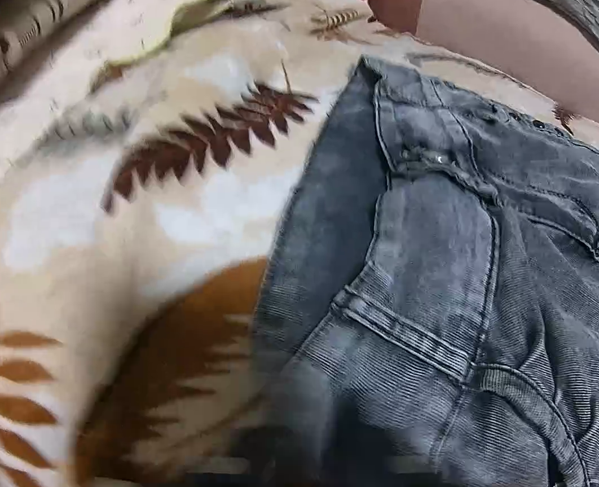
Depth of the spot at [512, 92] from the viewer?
38.7 cm
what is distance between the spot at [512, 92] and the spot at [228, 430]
51.3 cm
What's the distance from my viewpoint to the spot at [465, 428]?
10.4 cm
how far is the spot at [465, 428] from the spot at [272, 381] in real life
7.7 cm
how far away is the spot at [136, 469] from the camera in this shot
10.2 cm
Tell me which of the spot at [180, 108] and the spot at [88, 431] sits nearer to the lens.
the spot at [88, 431]
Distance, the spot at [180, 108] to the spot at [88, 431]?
19.6 cm
